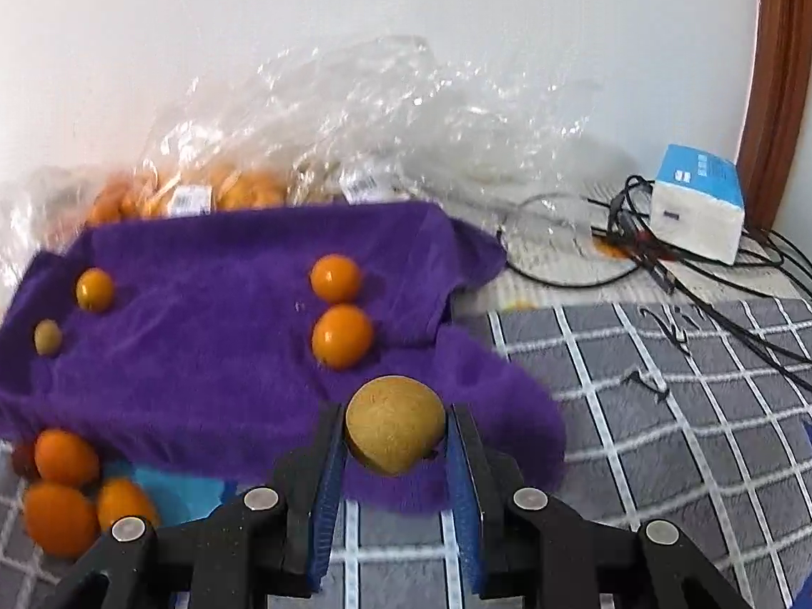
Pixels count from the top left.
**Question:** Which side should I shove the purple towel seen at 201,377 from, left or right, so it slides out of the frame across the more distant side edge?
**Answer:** left

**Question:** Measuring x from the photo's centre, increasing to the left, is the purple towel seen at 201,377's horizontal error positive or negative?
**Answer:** positive

